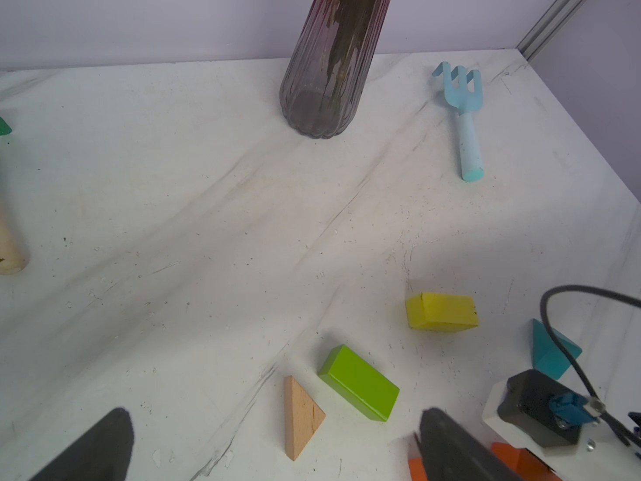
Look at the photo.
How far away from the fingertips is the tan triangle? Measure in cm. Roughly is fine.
16

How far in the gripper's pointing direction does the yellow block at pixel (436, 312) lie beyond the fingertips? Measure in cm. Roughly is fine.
18

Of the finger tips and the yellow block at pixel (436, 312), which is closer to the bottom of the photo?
the finger tips

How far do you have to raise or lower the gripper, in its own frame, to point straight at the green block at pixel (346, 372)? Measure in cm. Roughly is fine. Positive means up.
-11

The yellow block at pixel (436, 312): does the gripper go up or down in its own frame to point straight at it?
down

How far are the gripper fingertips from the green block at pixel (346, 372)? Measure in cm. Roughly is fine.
17

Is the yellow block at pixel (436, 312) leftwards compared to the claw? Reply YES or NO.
NO

